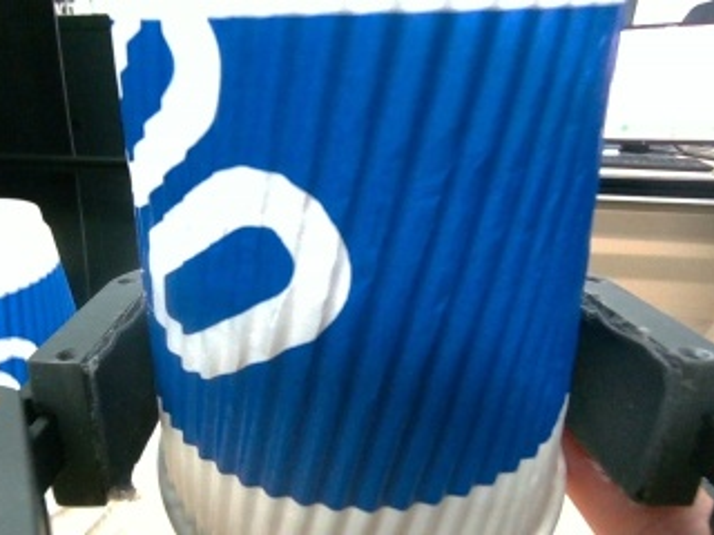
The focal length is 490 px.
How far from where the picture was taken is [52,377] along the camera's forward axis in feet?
0.205

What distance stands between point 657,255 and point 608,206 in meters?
0.212

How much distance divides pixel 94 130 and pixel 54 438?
1.248 m

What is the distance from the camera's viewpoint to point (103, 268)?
1263 millimetres

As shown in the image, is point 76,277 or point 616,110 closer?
point 76,277

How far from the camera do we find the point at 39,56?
104.9cm

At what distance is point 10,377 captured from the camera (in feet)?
0.449

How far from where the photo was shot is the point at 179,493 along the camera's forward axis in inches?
2.78

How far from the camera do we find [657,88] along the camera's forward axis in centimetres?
158.9

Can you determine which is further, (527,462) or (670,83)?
(670,83)

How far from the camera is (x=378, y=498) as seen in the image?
0.061 metres

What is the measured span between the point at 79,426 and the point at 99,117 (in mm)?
1237

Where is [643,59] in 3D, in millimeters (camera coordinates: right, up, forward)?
(877, 643, 1567)

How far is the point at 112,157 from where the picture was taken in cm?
112.2

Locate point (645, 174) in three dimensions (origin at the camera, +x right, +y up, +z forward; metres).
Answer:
(0.610, 0.197, 1.083)

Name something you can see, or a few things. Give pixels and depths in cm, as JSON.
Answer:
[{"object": "cup", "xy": [367, 268], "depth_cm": 5.0}]

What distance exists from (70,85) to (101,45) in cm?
12.6

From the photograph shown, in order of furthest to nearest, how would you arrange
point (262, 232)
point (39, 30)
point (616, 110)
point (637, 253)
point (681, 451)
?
point (616, 110)
point (637, 253)
point (39, 30)
point (681, 451)
point (262, 232)
